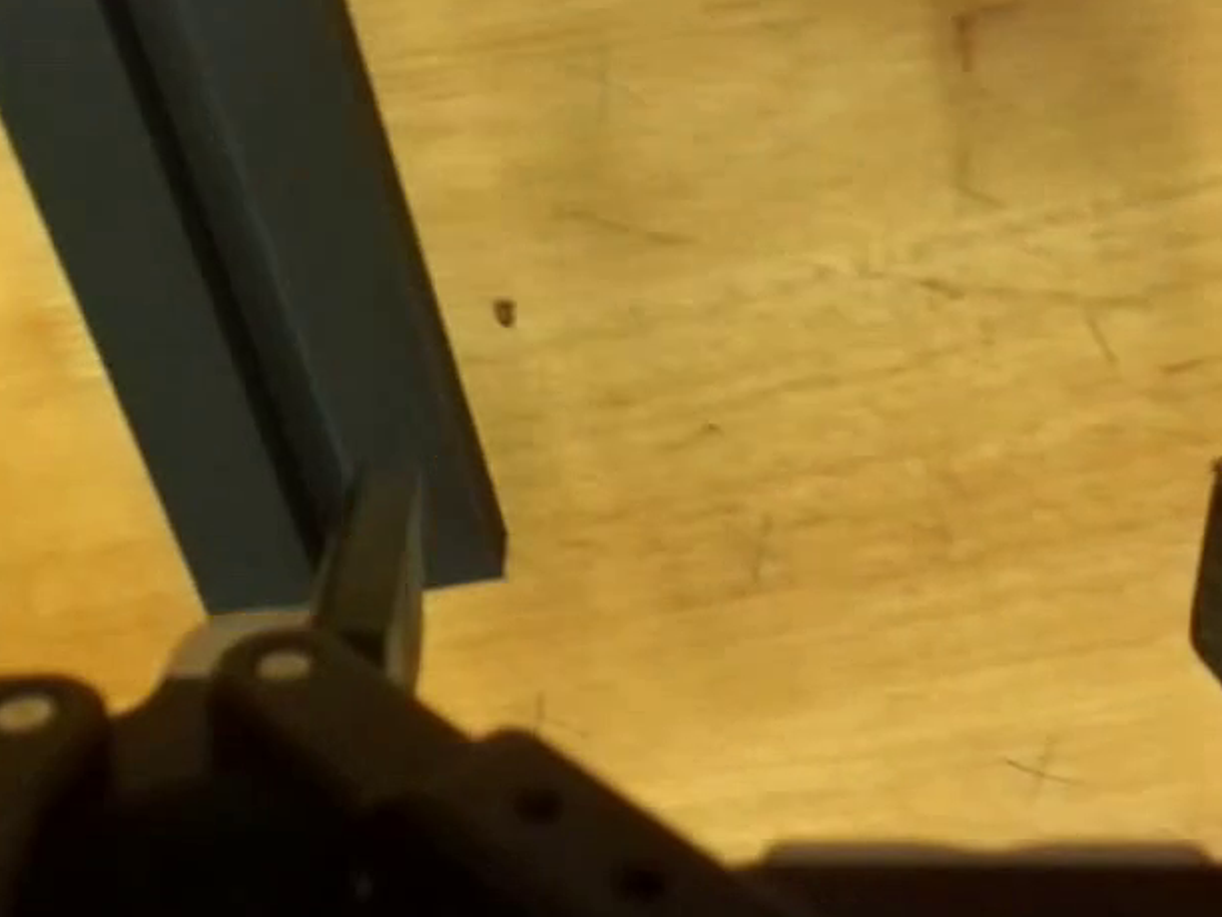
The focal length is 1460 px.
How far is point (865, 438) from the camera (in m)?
0.292
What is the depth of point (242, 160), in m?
0.262
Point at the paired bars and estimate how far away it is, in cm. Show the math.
Position in the image: (292, 190)
Opposite edges: (51, 240), (387, 136)
Span in the image = sqrt((387 - 51)^2 + (240 - 136)^2) = 352 px
True span: about 6.5 cm
Distance = focal length * true span / span in the image = 1460 * 6.5 / 352 = 27.0 cm
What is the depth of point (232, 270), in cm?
27.5
